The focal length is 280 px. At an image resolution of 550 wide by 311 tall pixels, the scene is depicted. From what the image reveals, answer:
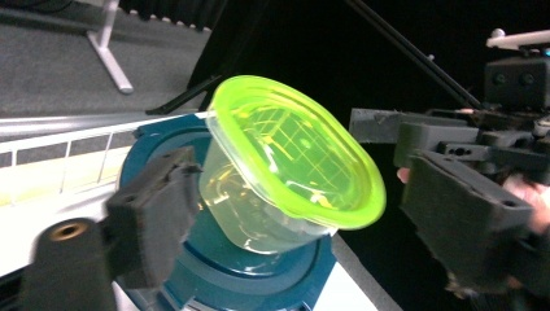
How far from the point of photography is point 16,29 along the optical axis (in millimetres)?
1339

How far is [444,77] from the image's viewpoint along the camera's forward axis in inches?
38.98

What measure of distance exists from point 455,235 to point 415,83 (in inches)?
44.15

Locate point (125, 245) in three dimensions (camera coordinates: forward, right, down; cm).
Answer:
(6.8, -3.7, 2.2)

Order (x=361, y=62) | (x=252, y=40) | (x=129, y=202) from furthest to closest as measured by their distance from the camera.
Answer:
(x=252, y=40) → (x=361, y=62) → (x=129, y=202)

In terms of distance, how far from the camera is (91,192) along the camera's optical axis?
0.20 metres

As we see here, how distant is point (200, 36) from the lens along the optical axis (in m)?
2.39

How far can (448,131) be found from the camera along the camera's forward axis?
14.2 cm

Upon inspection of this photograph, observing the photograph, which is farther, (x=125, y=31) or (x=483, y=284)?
(x=125, y=31)

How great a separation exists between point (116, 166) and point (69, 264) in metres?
0.45

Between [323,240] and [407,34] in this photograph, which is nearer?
[323,240]

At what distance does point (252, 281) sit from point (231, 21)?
4.524ft

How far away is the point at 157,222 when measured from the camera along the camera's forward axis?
0.07 meters

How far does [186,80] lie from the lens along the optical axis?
181.9 cm

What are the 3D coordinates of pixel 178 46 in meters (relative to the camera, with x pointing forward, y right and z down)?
(2.074, -0.716, -0.813)

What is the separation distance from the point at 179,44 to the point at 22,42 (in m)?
0.97

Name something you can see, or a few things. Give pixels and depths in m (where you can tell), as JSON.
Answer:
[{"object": "dark teal lid", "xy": [247, 272], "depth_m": 0.151}, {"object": "neon green lid", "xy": [292, 149]}, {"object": "white wire rail", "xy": [64, 141]}]

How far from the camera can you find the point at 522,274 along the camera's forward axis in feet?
0.21
